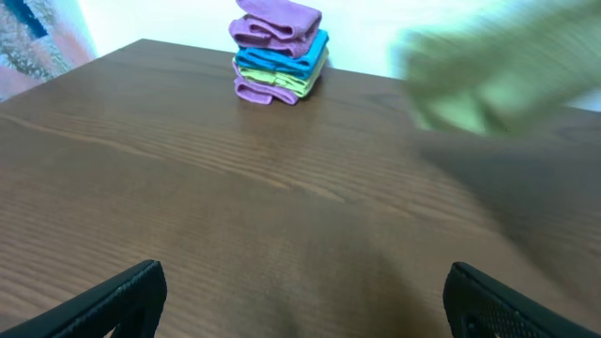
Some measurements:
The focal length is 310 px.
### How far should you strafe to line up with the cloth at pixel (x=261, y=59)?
Approximately 6.1 cm left.

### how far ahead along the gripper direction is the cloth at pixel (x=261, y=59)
The cloth at pixel (x=261, y=59) is 40.7 cm ahead.

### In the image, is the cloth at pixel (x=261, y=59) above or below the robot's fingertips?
The cloth at pixel (x=261, y=59) appears above the robot's fingertips in the image.

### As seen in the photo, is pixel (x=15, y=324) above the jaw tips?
No.

